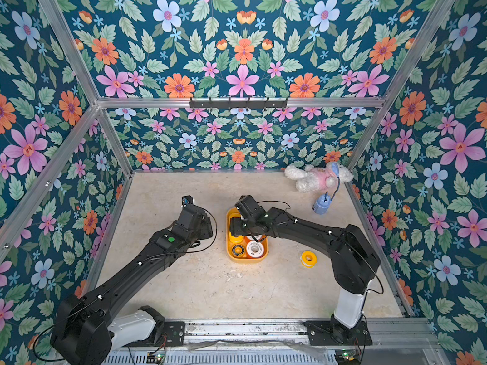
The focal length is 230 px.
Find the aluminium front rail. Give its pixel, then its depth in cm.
(199, 334), 76.6 cm
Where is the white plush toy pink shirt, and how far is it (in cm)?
(309, 178), 105.7 cm
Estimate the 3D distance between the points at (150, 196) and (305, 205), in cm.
75.1
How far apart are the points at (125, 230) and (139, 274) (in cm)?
58.4
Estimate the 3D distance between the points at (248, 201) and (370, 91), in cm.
71.2
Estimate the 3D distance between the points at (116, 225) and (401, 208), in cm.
118.6
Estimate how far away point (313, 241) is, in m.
0.542
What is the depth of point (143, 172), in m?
1.255
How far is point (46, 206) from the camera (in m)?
0.727
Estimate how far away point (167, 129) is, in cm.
106.5
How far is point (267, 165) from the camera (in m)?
1.237
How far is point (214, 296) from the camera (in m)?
0.832
